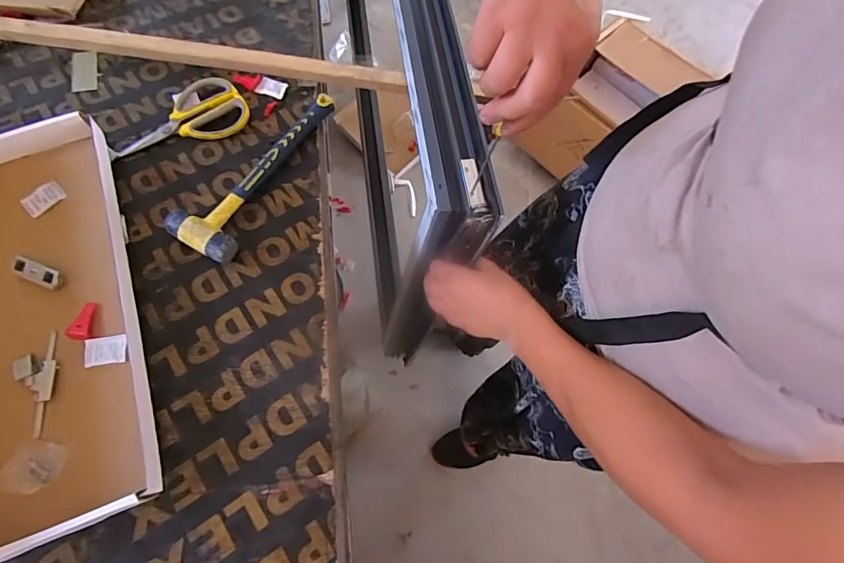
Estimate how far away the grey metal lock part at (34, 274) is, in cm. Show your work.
Endpoints: (12, 264), (61, 284)
Real span ≈ 5.3 cm
Span in pixels = √((61 - 12)² + (284 - 264)²) = 53 px
Focal length ≈ 460 px
Distance from the camera = focal length × real span / span in pixels = 460 × 5.3 / 53 = 46.0 cm
